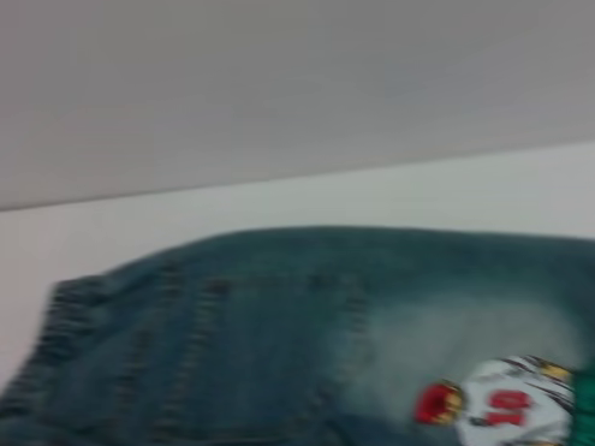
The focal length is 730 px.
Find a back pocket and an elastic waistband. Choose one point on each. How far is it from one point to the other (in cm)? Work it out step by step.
Back pocket: pixel (277, 342), depth ≈ 46.9 cm
Elastic waistband: pixel (70, 316), depth ≈ 55.2 cm
Gap in the image plane ≈ 16.8 cm
Depth gap = 55.2 - 46.9 = 8.3 cm
Distance = sqrt(gap in the image plane^2 + depth gap^2) = sqrt(16.8^2 + 8.3^2) = 18.7 cm
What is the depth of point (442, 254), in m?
0.469
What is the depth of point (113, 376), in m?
0.498
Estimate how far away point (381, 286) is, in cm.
46.8
